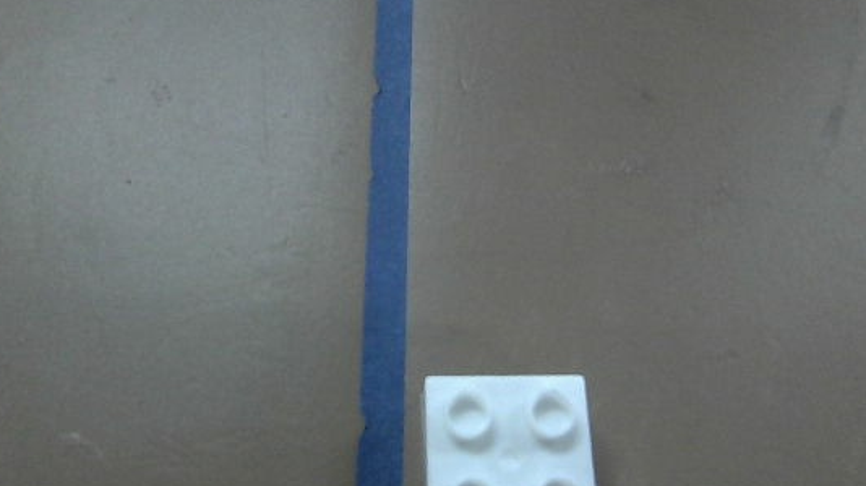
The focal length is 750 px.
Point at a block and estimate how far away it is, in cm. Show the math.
Position in the image: (511, 481)
Opposite edges: (427, 462), (591, 460)
Span in pixels = √((591 - 427)² + (462 - 460)²) = 164 px
Real span ≈ 3.1 cm
Distance from the camera = focal length × real span / span in pixels = 750 × 3.1 / 164 = 14.2 cm
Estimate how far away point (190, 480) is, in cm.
16.1
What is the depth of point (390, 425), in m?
0.17
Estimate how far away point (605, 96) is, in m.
0.20
